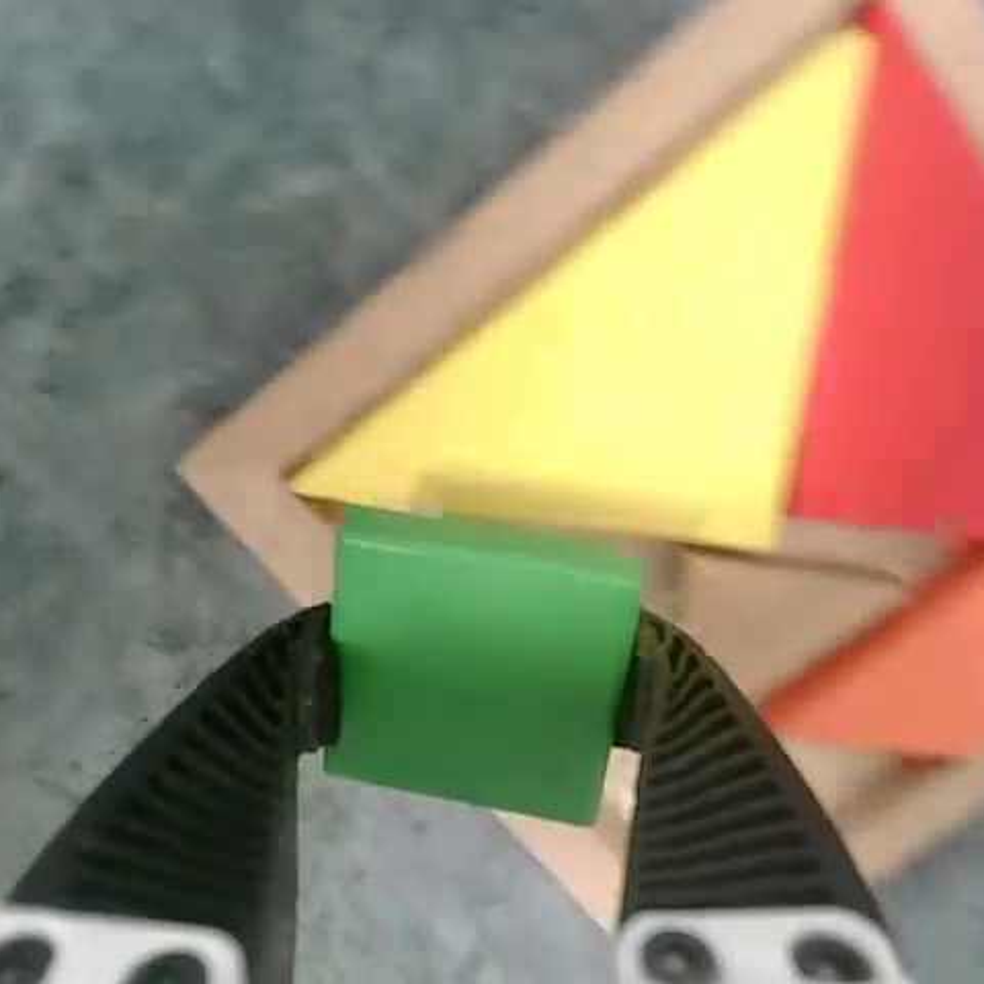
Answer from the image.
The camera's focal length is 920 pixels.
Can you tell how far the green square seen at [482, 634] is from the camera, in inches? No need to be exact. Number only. 4
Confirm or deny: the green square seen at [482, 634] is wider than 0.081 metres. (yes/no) no
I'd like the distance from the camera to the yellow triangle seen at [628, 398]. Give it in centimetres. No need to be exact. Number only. 13
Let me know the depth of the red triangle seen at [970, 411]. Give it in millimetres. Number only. 133
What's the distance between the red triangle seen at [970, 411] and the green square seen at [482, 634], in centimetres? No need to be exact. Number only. 8
